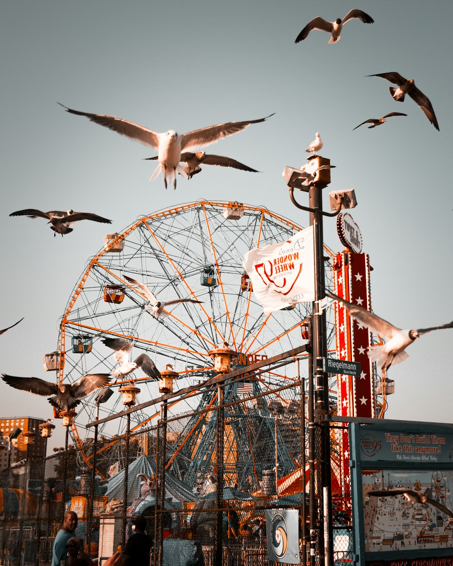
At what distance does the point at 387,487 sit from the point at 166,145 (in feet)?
17.4

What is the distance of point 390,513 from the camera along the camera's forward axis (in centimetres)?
597

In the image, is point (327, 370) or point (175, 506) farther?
point (175, 506)

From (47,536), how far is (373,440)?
9.45 m

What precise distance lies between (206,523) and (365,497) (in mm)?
3612

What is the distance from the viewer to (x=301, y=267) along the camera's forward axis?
6750mm

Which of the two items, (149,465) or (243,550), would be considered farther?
(149,465)

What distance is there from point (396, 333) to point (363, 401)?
913 cm

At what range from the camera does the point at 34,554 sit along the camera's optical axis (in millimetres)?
14633

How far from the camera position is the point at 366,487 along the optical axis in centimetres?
594

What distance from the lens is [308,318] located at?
7168 millimetres

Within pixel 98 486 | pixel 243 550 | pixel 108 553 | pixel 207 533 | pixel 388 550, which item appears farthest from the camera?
pixel 98 486

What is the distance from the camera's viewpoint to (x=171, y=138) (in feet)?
29.4

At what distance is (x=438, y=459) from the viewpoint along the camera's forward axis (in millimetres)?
6438

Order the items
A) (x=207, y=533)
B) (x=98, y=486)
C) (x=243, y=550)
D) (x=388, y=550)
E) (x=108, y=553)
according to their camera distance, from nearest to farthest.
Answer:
(x=388, y=550) < (x=243, y=550) < (x=207, y=533) < (x=108, y=553) < (x=98, y=486)

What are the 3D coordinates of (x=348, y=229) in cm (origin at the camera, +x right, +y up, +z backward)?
(232, 101, -1271)

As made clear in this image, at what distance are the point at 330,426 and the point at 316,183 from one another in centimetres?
253

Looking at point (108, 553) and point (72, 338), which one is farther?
point (72, 338)

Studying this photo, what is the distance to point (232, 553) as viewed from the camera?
8.09 m

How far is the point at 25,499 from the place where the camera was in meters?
15.7

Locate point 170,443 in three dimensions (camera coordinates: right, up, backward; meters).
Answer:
(-1.11, -3.16, -13.09)

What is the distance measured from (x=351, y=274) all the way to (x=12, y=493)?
10797mm

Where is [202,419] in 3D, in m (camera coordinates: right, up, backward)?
(-0.78, -4.45, -21.81)
